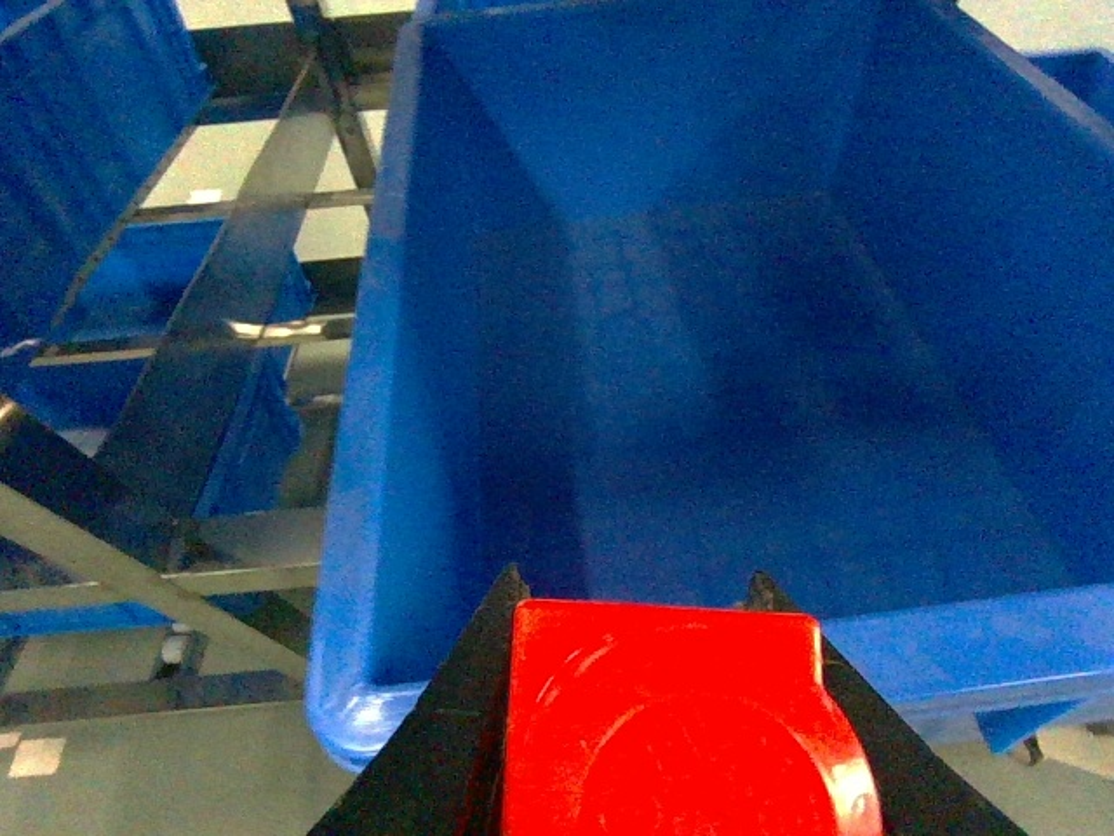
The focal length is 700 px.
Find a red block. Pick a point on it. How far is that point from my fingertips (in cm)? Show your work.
Where the fingertips would meet: at (633, 589), depth ≈ 10.1 cm
Red block: at (671, 721), depth ≈ 6.4 cm
Ahead = object depth - fingertip depth = 6.4 - 10.1 = -3.7 cm
Right of the fingertips ≈ 0.0 cm
Down from the fingertips ≈ 0.4 cm
Total distance = √(ahead² + right² + down²) = √((-3.7)² + 0.0² + 0.4²) = 3.7 cm
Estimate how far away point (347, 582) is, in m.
0.199
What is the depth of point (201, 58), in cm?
87.1
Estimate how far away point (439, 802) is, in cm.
5.8
